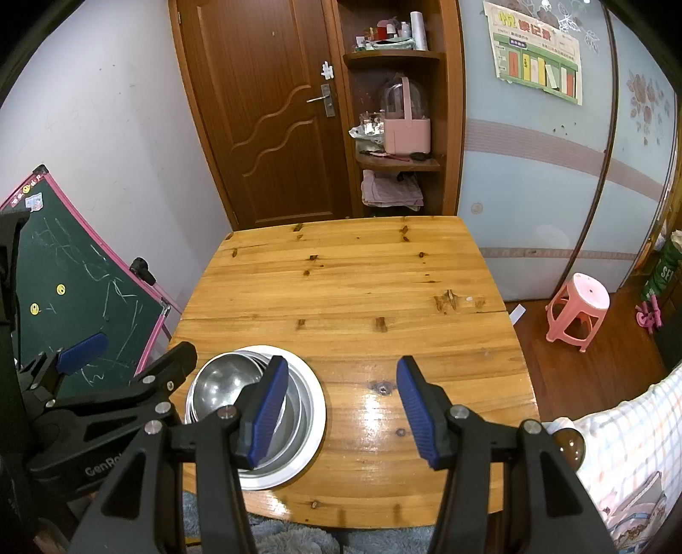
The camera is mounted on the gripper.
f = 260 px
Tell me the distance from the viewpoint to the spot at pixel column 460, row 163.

72.3 cm

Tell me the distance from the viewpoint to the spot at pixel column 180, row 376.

11.6 cm

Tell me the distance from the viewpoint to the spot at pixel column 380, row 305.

46.1 cm

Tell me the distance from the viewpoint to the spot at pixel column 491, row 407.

30.2 cm

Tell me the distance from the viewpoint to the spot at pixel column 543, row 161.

65.7 cm

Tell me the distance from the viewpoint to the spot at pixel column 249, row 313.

48.6 cm

